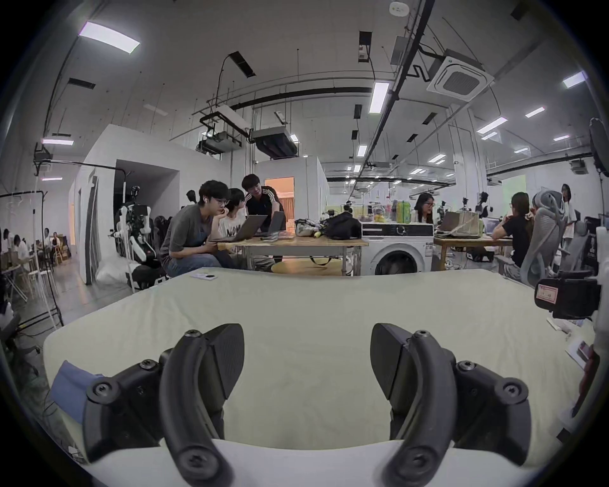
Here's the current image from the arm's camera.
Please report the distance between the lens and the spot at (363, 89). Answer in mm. Roughly 2717 mm.
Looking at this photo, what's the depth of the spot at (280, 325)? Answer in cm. Roughly 49.1 cm.
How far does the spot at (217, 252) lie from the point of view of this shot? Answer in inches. Roughly 50.2 in.
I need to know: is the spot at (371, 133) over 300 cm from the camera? Yes.
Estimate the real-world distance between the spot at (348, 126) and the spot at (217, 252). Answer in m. Roughly 7.650 m.
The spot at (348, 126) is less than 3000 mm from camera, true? No.
